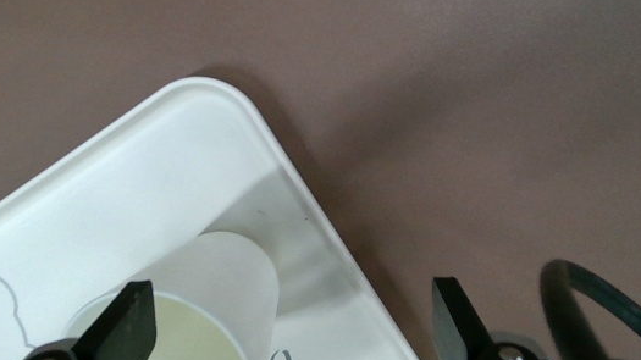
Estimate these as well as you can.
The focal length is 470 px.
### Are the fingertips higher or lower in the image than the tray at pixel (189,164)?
lower

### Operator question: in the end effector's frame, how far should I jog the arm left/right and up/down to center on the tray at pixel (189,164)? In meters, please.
left 0.058 meters and up 0.025 meters

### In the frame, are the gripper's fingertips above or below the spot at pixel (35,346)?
above

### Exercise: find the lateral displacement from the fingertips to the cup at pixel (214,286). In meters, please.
left 0.031 meters

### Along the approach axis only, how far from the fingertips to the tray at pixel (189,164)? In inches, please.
3.3 inches

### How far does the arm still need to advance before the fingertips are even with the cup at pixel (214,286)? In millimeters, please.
15 millimeters

